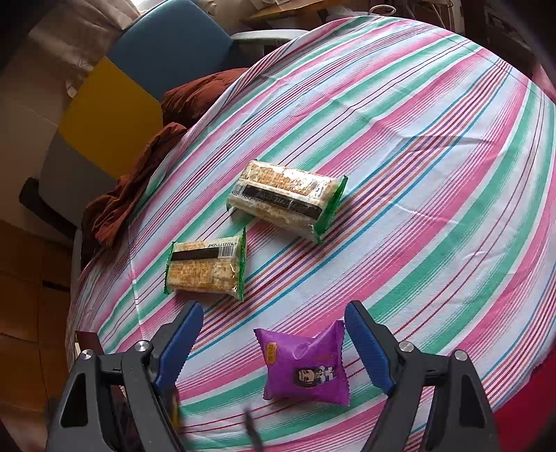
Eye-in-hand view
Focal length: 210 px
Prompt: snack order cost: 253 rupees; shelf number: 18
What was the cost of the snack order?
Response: The snack order cost 253 rupees.

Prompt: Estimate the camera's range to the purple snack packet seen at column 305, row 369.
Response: approximately 10.9 cm

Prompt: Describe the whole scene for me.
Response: A surface covered in a pink, green, white and blue striped cloth fills most of the view, with three small packets resting on it. Dark gripper fingers come in from the bottom edge, on either side of a purple packet. A crumpled reddish-brown cloth and an object with blue, yellow and grey sections are at the upper left.

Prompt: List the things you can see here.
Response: There are two packets with green ends, a purple packet, a striped cloth, a reddish-brown crumpled cloth, a blue, yellow and grey object, and dark gripper fingers.

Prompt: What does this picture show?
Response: A two-fingered gripper is reaching over a striped cloth surface with a few small snack packets lying on it.

